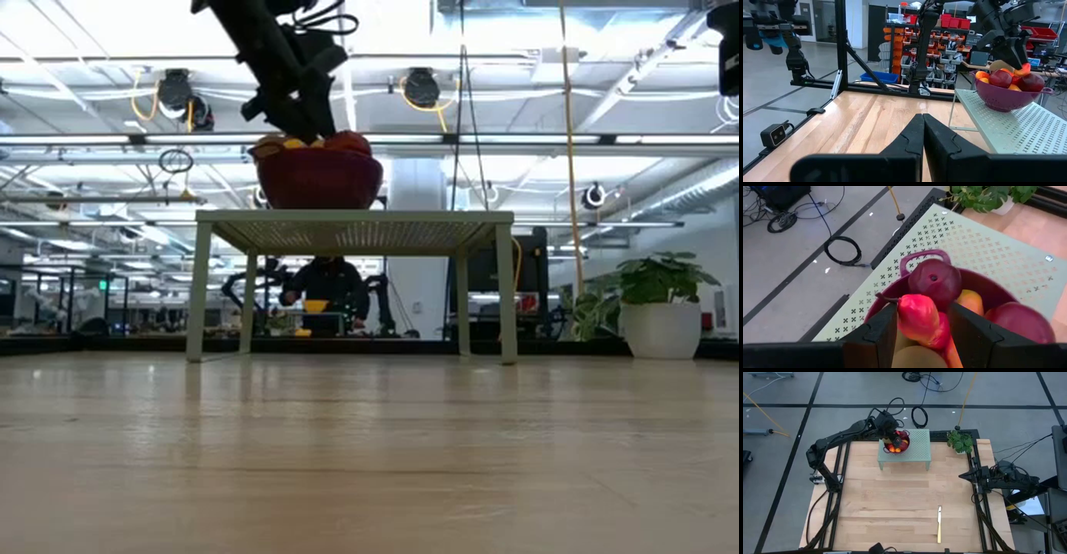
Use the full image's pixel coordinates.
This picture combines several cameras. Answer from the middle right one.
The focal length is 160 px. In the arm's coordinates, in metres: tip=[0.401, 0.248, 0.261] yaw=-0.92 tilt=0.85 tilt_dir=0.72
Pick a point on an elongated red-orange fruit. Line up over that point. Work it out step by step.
Elongated red-orange fruit: at (919, 318)
Where the gripper would land: (921, 307)
Error right in the picture ≈ -0.002 m
Error up in the picture ≈ -0.009 m
Picture right, in the arm's axes = (cos(yaw), sin(yaw)) = (cos(-0.92), sin(-0.92)) = (0.606, -0.796)
Picture up, in the arm's axes = (-sin(yaw), cos(yaw)) = (0.796, 0.606)
Move = error right * picture right + error up * picture up = -0.002 * (0.606, -0.796) + (-0.009) * (0.796, 0.606) = (-0.008, -0.004) m
Goal = tip + move = (0.401, 0.248) + (-0.008, -0.004) = (0.393, 0.244) m
Length of the move = sqrt((-0.008)^2 + (-0.004)^2) = 0.009 m
Lined up already (within 0.02 m)? 0.009 < 0.02, so yes
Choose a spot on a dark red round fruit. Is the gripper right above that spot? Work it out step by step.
Dark red round fruit: at (935, 282)
Where the gripper would land: (921, 307)
Error right in the picture ≈ 0.012 m
Error up in the picture ≈ 0.020 m
Picture right, in the arm's axes = (cos(yaw), sin(yaw)) = (cos(-0.92), sin(-0.92)) = (0.606, -0.796)
Picture up, in the arm's axes = (-sin(yaw), cos(yaw)) = (0.796, 0.606)
Move = error right * picture right + error up * picture up = 0.012 * (0.606, -0.796) + 0.020 * (0.796, 0.606) = (0.023, 0.003) m
Goal = tip + move = (0.401, 0.248) + (0.023, 0.003) = (0.424, 0.251) m
Length of the move = sqrt(0.023^2 + 0.003^2) = 0.023 m
Lined up (within 0.02 m)? 0.023 >= 0.02, so no
